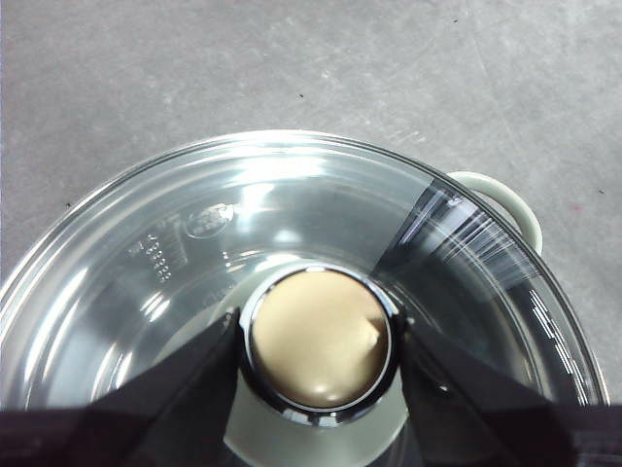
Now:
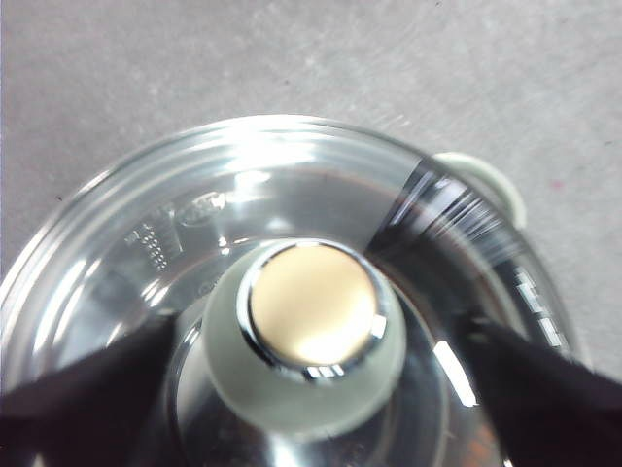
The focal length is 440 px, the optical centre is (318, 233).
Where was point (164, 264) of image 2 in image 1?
[168, 275]
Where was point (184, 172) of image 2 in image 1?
[191, 183]
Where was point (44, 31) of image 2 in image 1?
[62, 38]
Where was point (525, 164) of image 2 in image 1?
[542, 186]
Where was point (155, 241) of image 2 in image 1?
[159, 252]
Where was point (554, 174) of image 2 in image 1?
[572, 196]
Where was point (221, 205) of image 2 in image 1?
[229, 217]
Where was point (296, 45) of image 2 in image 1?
[312, 58]
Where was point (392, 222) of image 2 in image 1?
[402, 240]
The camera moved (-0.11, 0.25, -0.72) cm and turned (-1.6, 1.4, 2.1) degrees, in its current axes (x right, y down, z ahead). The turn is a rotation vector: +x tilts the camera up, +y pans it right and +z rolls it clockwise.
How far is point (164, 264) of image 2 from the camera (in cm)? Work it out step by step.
Match in image 1: (168, 275)
Lens distortion: small
With the camera's turn undone = (168, 275) rotated by (1.6, -1.4, -2.1) degrees = (158, 269)
Disparity in x = 158 - 164 = -6 px, too small to triangulate
Depth by eye: about 22.6 cm
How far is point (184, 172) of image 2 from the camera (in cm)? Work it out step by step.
Match in image 1: (191, 183)
Lens distortion: small
With the camera's turn undone = (191, 183) rotated by (1.6, -1.4, -2.1) degrees = (177, 175)
Disparity in x = 177 - 184 = -7 px, too small to triangulate
Depth by eye: about 21.9 cm
